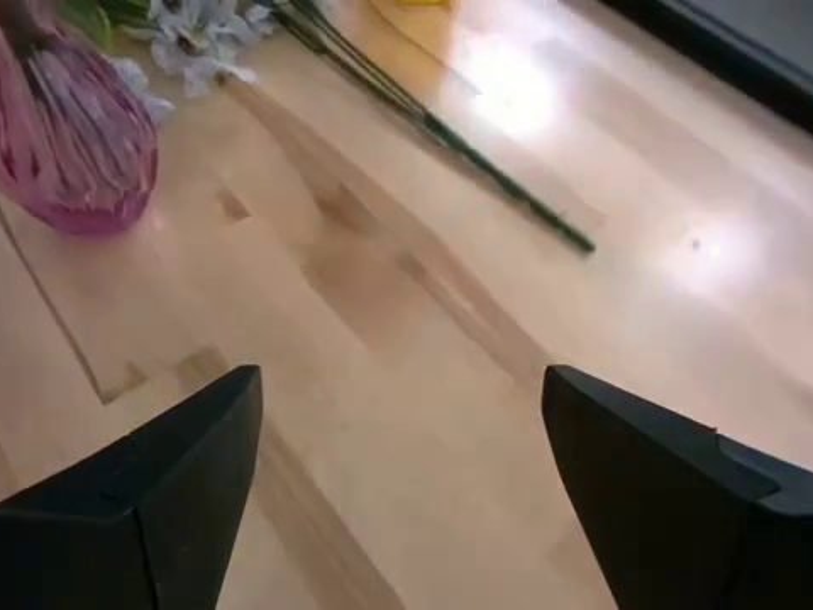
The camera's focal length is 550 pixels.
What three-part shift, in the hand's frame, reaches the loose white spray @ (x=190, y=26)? 0.098 m to the left, 0.087 m up and 0.206 m forward
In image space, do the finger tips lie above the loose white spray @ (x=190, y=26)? no
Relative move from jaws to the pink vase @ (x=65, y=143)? 0.110 m to the left, 0.041 m up and 0.091 m forward
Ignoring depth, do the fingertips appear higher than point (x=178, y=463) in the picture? yes
